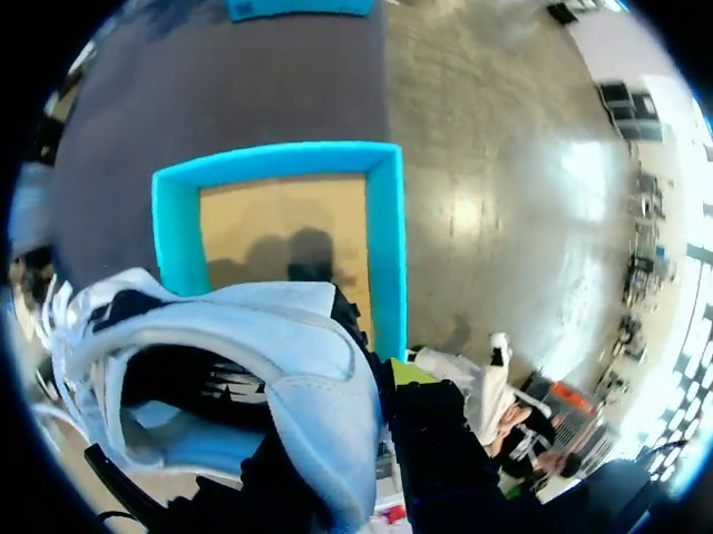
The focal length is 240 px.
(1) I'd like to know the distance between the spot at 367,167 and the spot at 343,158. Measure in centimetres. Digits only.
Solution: 6.9
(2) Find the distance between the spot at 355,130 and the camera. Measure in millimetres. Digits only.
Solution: 350
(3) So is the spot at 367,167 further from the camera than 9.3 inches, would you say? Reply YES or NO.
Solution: YES
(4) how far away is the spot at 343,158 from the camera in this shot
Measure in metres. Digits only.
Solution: 0.274
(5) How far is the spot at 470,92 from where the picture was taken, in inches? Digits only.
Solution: 45.9
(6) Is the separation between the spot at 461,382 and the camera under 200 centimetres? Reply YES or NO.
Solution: YES
